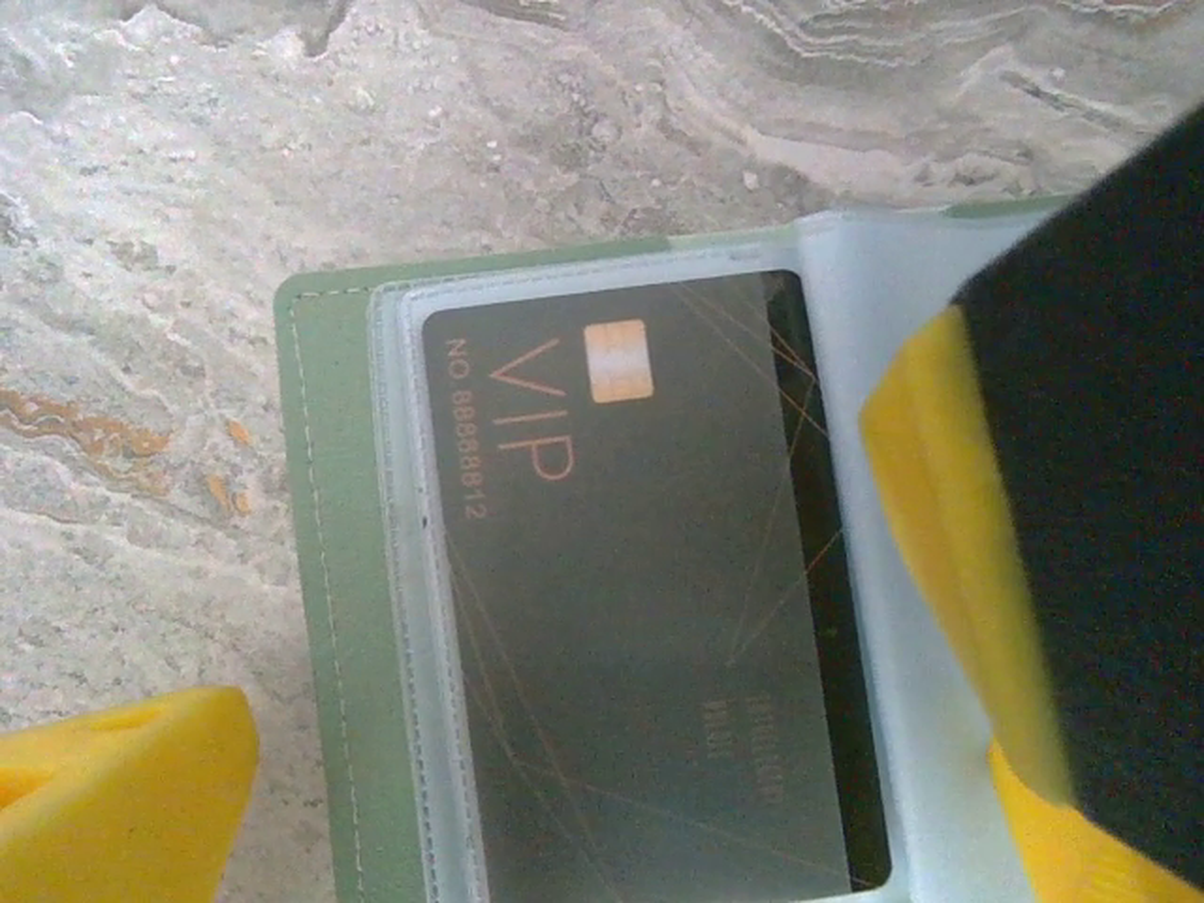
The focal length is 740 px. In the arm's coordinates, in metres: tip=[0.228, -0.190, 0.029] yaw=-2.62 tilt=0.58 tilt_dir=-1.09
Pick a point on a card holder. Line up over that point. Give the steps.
Card holder: pixel (339, 565)
Where the gripper would land: (620, 722)
Error right in the image ≈ -0.039 m
Error up in the image ≈ 0.020 m
Image right, in the arm's axes = (cos(yaw), sin(yaw)) = (cos(-2.62), sin(-2.62)) = (-0.867, -0.498)
Image up, in the arm's axes = (-sin(yaw), cos(yaw)) = (0.498, -0.867)
Move = error right × image right + error up × image up = -0.039 × (-0.867, -0.498) + 0.020 × (0.498, -0.867) = (0.044, 0.002) m
Target = tip + move = (0.228, -0.190) + (0.044, 0.002) = (0.272, -0.188) m
Length of the move = √(0.044² + 0.002²) = 0.044 m
Lined up to begin with (within 0.02 m)? 0.044 ≥ 0.02, so no
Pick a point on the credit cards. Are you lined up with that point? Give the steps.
Credit cards: pixel (640, 623)
Where the gripper would land: (620, 722)
Error right in the image ≈ 0.003 m
Error up in the image ≈ 0.013 m
Image right, in the arm's axes = (cos(yaw), sin(yaw)) = (cos(-2.62), sin(-2.62)) = (-0.867, -0.498)
Image up, in the arm's axes = (-sin(yaw), cos(yaw)) = (0.498, -0.867)
Move = error right × image right + error up × image up = 0.003 × (-0.867, -0.498) + 0.013 × (0.498, -0.867) = (0.004, -0.013) m
Target = tip + move = (0.228, -0.190) + (0.004, -0.013) = (0.232, -0.203) m
Length of the move = √(0.004² + (-0.013)²) = 0.014 m
Lined up (within 0.02 m)? 0.014 < 0.02, so yes
